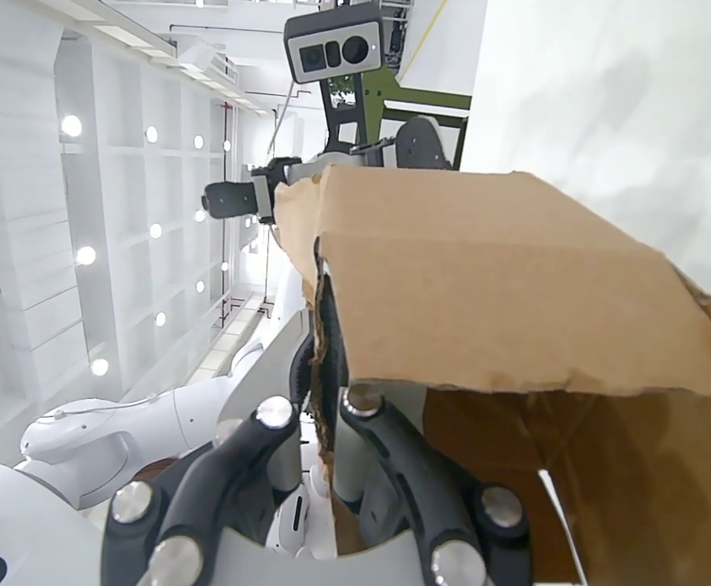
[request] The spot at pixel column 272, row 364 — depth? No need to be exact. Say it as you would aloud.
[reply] Ten centimetres
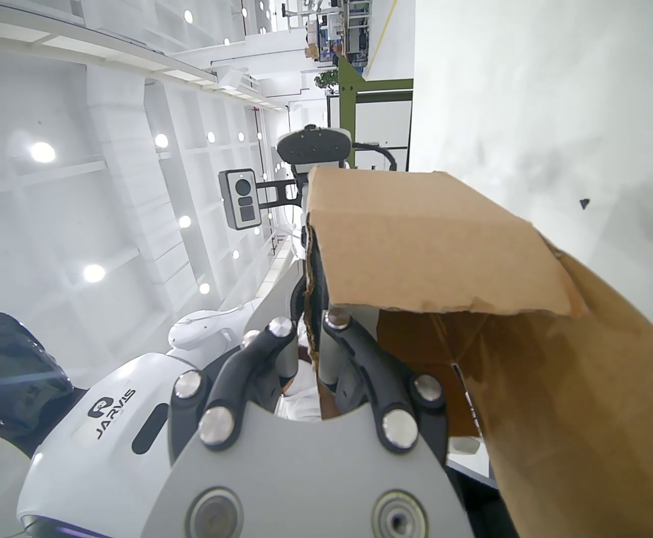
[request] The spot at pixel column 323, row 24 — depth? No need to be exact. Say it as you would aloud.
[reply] Three hundred thirty-seven centimetres
